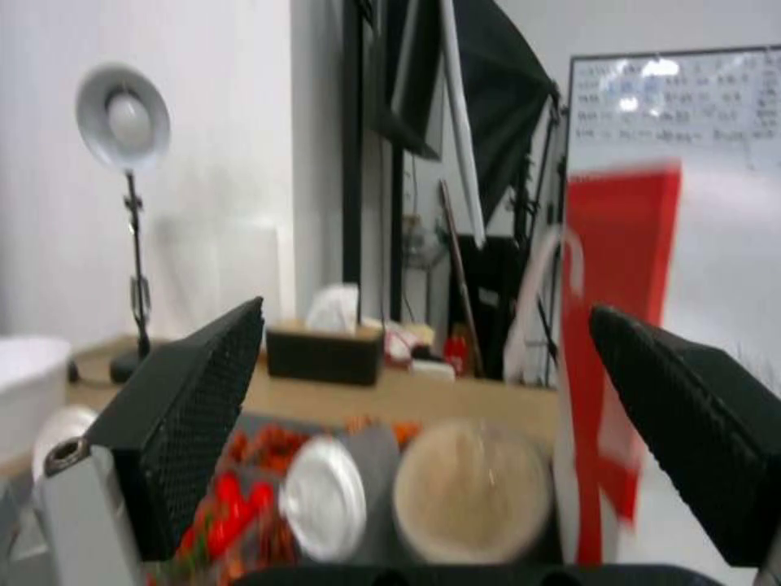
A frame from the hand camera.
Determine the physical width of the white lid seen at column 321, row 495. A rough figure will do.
3 inches, roughly.
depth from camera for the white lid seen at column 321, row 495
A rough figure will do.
About 15 inches from the camera.
